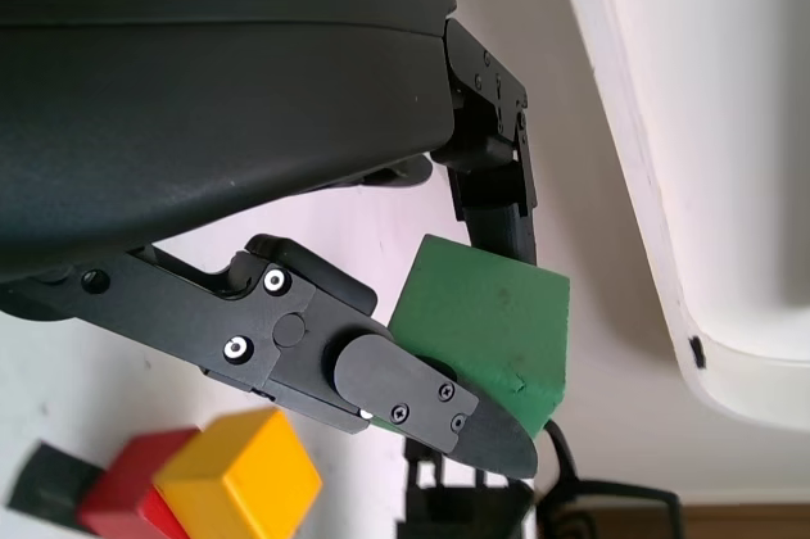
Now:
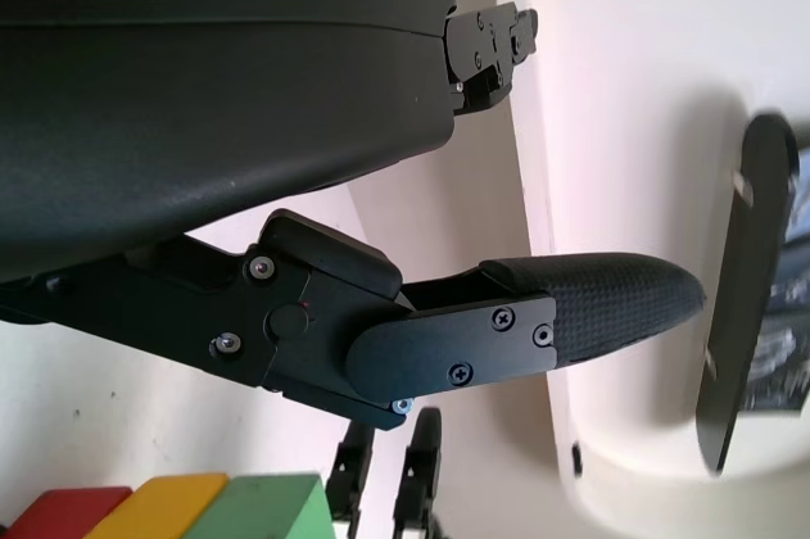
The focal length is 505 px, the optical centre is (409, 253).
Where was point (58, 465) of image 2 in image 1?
[140, 412]
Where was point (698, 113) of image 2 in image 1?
out of view
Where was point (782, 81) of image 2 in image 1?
out of view
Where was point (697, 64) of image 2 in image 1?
out of view
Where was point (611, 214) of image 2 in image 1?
[701, 72]
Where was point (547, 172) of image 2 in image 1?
[613, 37]
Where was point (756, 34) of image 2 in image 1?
out of view
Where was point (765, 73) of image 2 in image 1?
out of view
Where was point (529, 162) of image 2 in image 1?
[588, 29]
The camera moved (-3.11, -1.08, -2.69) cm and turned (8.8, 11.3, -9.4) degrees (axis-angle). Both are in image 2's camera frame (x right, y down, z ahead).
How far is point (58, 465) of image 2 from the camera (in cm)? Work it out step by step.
Match in image 1: (140, 412)
Lens distortion: small
With the camera's turn undone = (140, 412) rotated by (-8.8, -11.3, 9.4) degrees = (-64, 468)
Parallax in x = -64 − 58 = -122 px
Pixels from centre = -64 − 409 = -473 px
Depth = (focal length × move right − pixels from centre × move ahead) / parallax = (505 × (-3.11) − (-473) × (-2.69)) / (-122) = (-1570.55 − 1272.37) / (-122) = -2842.92 / (-122) = 23.3 cm
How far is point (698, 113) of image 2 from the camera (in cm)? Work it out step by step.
Match in image 1: out of view, so can't triangulate
Depth ≈ 46.2 cm
